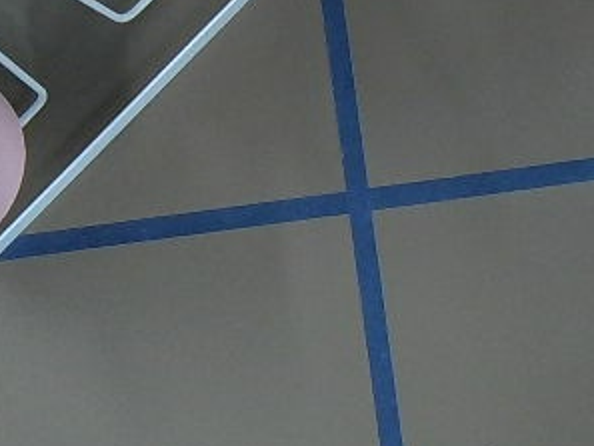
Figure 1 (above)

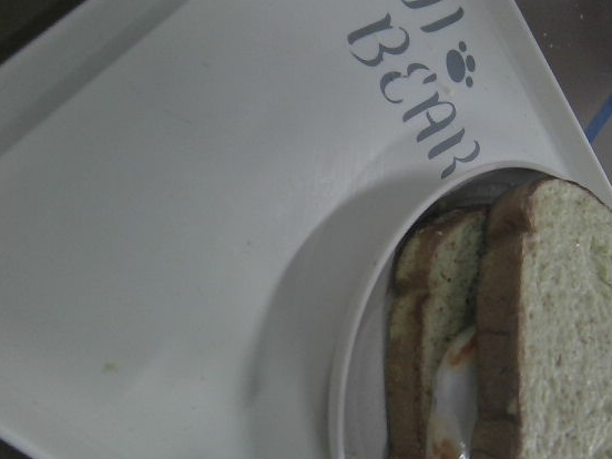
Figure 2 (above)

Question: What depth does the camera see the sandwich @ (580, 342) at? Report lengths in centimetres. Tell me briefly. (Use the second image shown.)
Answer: About 20.1 cm from the camera.

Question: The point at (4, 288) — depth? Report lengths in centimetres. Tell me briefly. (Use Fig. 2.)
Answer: The camera is 15.1 cm from the point at (4, 288).

